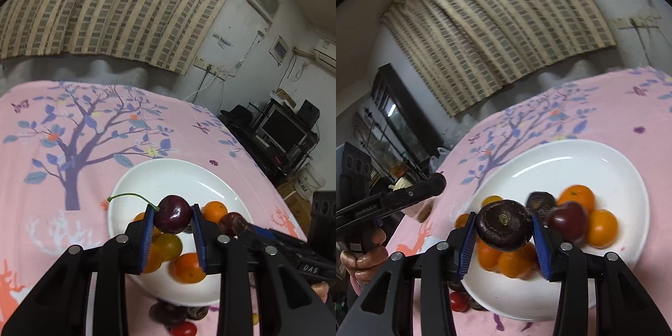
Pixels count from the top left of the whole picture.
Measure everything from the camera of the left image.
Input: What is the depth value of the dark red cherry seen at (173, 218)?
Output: about 10.5 cm
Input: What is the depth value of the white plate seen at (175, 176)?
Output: about 30.3 cm
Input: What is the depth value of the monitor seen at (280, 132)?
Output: about 120.6 cm
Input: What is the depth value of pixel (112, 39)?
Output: about 64.8 cm
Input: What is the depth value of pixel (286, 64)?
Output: about 108.6 cm
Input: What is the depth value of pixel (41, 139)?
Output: about 24.4 cm
